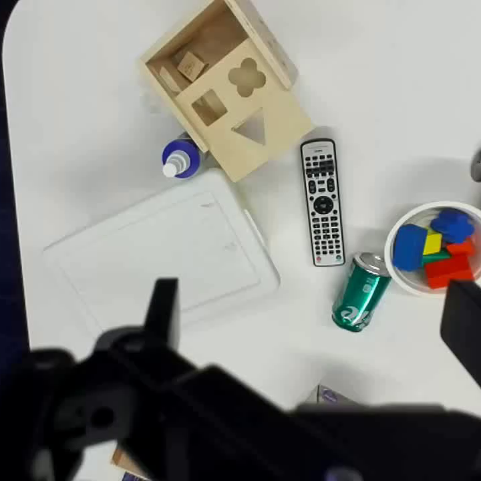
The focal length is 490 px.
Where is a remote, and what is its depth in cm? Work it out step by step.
Location: (319, 147)
Endpoints: (316, 139), (330, 265)
Apparent span = sqrt((330 - 316)^2 + (265 - 139)^2) = 127 px
Actual span ≈ 20.5 cm
Depth = focal length * actual span / apparent span = 490 * 20.5 / 127 = 79.1 cm
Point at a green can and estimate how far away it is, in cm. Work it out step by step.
Location: (367, 282)
Endpoints: (346, 329), (378, 255)
Apparent span = sqrt((378 - 346)^2 + (329 - 255)^2) = 81 px
Actual span ≈ 12.8 cm
Depth = focal length * actual span / apparent span = 490 * 12.8 / 81 = 77.4 cm
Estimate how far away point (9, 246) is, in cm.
177.8
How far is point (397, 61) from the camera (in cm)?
67.4
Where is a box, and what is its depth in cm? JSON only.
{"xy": [218, 69], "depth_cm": 59.9}
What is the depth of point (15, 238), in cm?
176.1
